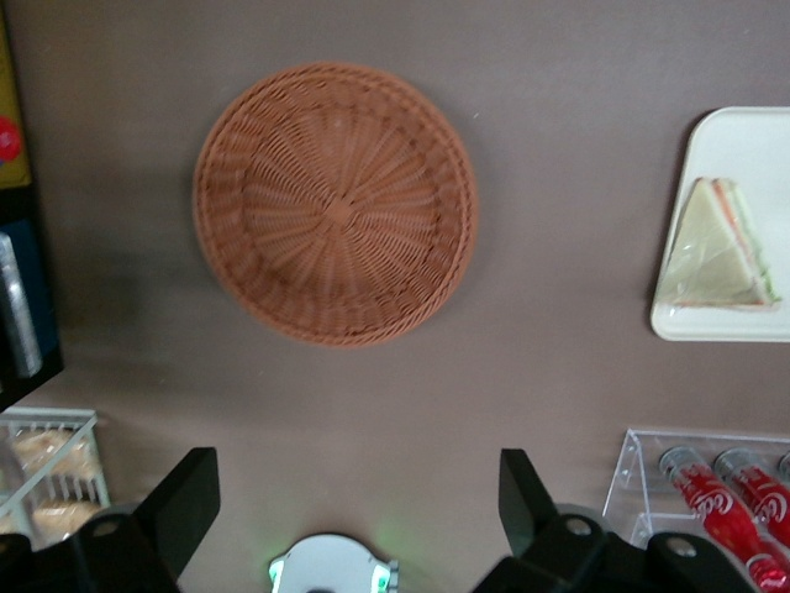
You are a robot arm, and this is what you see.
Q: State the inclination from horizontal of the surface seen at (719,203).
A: about 5°
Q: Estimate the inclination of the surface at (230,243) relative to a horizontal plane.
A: about 55°
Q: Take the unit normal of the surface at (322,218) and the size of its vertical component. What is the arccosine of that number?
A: about 0°
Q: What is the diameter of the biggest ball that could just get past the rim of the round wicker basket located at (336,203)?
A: about 10.9 inches
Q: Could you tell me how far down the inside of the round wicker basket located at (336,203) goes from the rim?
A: about 1.8 inches
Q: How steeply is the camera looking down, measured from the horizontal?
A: about 69°
